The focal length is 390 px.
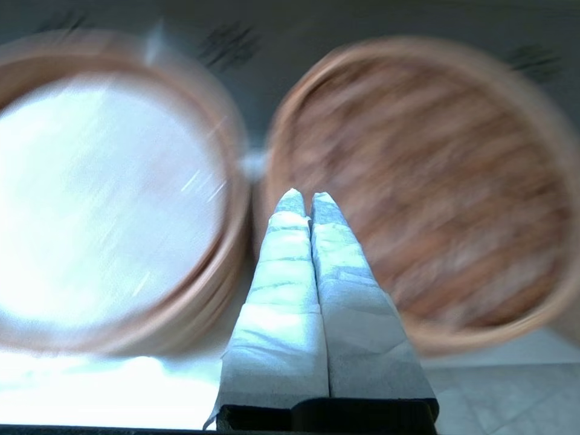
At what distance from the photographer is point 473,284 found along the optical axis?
1.005 feet

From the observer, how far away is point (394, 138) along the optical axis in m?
0.338

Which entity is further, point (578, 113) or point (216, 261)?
point (578, 113)

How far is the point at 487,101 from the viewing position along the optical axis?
359 mm

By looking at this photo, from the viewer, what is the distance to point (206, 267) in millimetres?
290

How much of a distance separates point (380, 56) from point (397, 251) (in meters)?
0.184

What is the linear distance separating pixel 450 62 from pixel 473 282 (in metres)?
0.202

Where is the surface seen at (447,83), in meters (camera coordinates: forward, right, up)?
(0.363, 0.142, 0.121)

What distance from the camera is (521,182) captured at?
13.15 inches

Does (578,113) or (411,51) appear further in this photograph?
(578,113)

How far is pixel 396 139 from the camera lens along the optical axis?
33.8 centimetres

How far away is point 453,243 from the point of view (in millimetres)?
312

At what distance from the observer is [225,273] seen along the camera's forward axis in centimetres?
31.8

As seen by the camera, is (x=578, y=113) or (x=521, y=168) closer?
(x=521, y=168)

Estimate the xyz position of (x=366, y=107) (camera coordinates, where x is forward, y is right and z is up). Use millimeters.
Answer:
(348, 66, 95)

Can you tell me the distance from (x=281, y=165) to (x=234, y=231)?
0.068 meters

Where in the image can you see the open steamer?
(67, 199)

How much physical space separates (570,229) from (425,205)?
12.1 centimetres
